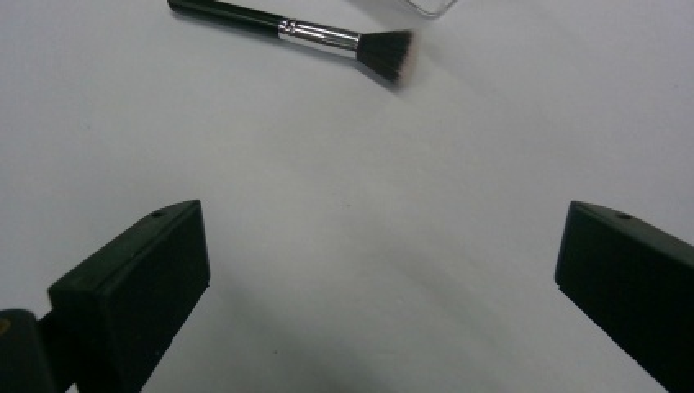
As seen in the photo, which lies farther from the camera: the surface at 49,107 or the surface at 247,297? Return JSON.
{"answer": "surface at 49,107"}

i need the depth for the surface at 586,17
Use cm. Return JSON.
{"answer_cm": 19.4}

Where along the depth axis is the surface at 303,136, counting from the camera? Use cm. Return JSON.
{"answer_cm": 18.8}

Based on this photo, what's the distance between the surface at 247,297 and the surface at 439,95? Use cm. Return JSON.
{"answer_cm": 14.1}

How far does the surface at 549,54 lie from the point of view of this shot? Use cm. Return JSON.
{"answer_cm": 19.0}

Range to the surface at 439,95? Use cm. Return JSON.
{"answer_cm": 18.8}

